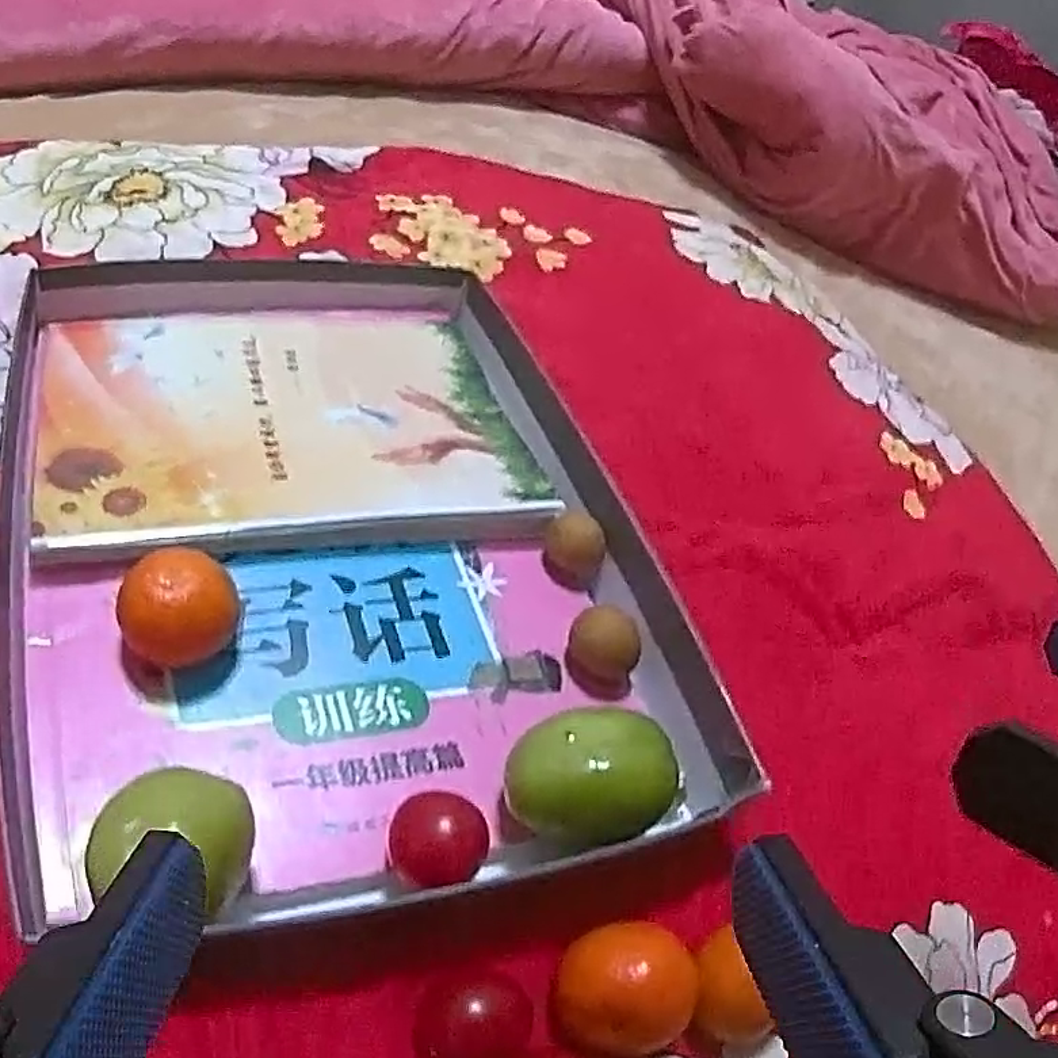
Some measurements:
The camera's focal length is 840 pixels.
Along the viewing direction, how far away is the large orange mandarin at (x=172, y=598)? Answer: Depth: 24.0 cm.
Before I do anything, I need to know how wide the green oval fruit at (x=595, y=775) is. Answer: It measures about 5.3 cm.
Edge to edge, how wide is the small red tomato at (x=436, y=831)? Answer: Around 2.8 cm, I'd say.
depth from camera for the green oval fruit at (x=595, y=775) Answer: 23.7 cm, roughly.
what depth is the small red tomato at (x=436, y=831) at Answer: Depth: 22.4 cm.
